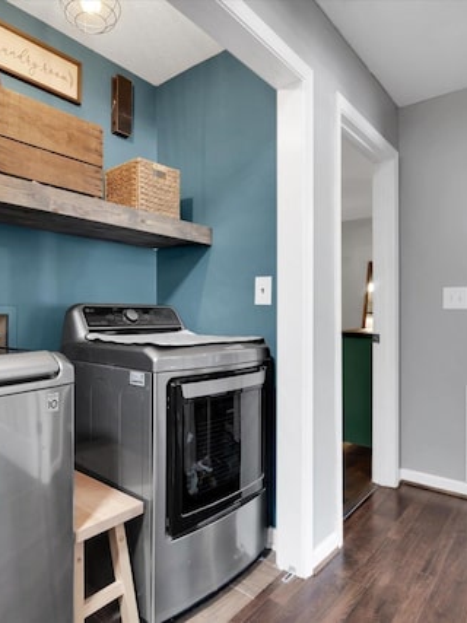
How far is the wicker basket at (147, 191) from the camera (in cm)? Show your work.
Edge pixels: (104, 175), (180, 193)
Physical size ≈ 36.2 cm
Apparent size = √((180 − 104)² + (193 − 175)²) = 78 px
Focal length ≈ 410 px
Depth = focal length × physical size / apparent size = 410 × 36.2 / 78 = 190.3 cm
